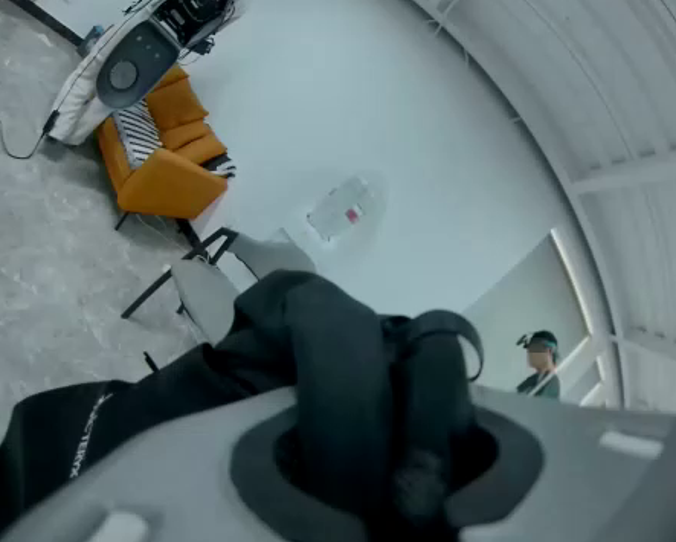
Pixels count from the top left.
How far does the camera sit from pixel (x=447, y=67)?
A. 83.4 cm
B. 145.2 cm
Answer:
B
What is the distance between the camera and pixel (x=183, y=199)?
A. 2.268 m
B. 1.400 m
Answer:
B
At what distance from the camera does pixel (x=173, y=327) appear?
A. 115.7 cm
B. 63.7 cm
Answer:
A
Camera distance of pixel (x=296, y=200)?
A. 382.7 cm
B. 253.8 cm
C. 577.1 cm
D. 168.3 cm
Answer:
D
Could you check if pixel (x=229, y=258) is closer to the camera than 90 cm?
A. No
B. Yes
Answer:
A
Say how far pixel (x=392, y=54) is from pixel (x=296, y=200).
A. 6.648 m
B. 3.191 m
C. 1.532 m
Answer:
C
